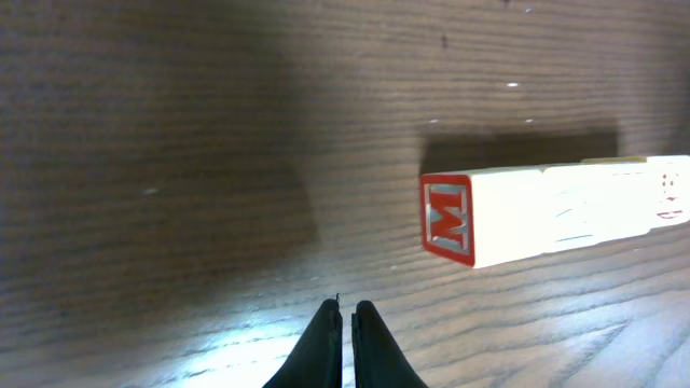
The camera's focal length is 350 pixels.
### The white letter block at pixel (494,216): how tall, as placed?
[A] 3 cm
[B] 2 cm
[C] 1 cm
[A] 3 cm

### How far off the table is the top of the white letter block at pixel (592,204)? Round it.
3 cm.

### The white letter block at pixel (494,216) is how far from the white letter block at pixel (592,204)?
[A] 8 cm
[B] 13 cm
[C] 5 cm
[C] 5 cm

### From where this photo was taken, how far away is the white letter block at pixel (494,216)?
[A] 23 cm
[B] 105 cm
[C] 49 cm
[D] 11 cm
[D] 11 cm

